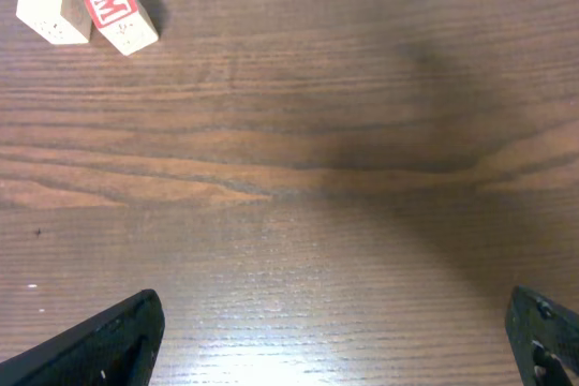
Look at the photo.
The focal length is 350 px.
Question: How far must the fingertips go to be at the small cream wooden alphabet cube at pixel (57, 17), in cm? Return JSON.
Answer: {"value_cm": 28.3}

